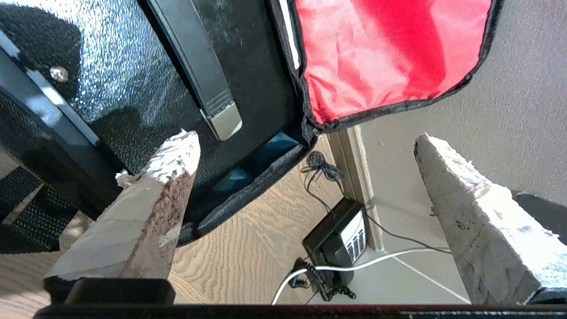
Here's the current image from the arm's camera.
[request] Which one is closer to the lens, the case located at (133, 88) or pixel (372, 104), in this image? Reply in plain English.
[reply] Of the two, the case located at (133, 88) and pixel (372, 104), the one nearest the camera is the case located at (133, 88).
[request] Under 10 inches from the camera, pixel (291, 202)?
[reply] no
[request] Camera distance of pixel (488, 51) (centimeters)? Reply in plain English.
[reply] Pixel (488, 51) lies at roughly 27.8 centimeters from the camera.
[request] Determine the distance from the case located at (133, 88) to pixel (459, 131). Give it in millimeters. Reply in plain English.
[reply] The distance from the case located at (133, 88) to pixel (459, 131) is 370 millimeters.
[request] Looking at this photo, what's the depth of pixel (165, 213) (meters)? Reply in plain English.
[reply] The z-distance from the camera to pixel (165, 213) is 0.084 meters.
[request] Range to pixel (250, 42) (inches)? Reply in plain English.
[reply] The z-distance from the camera to pixel (250, 42) is 9.4 inches.
